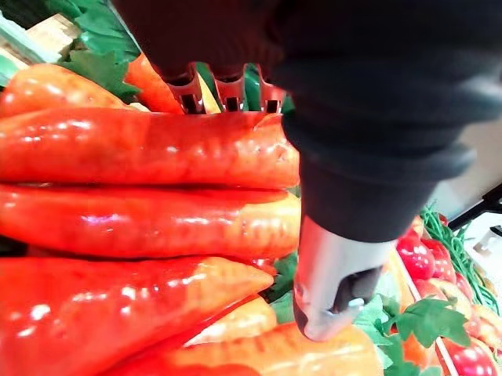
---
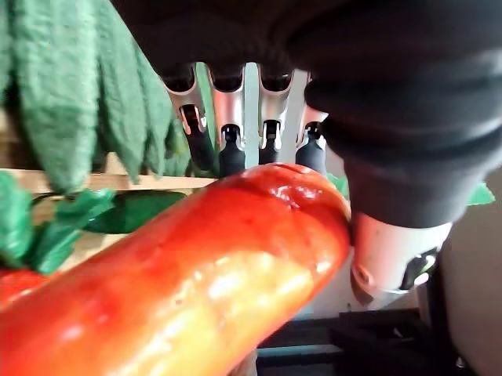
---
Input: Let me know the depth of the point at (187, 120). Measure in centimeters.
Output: Roughly 13.5 cm.
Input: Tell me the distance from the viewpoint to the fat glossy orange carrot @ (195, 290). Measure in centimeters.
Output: About 6.3 cm from the camera.
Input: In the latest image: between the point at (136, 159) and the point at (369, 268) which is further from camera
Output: Farther: the point at (136, 159)
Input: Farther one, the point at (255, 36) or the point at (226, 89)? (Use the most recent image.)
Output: The point at (226, 89) sits farther back.
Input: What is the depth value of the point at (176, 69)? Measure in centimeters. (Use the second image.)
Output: Somewhere near 9.5 cm.
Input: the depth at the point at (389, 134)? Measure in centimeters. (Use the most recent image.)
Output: About 5.4 cm from the camera.
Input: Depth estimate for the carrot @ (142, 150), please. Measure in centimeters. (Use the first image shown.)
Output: I'd estimate 10.2 cm.
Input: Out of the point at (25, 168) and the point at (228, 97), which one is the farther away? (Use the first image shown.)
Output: The point at (228, 97) is farther.
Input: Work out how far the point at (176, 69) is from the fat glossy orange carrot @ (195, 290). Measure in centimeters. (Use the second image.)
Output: Best guess: 8.3 cm.
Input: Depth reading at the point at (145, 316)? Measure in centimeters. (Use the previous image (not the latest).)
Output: Somewhere near 9.3 cm.
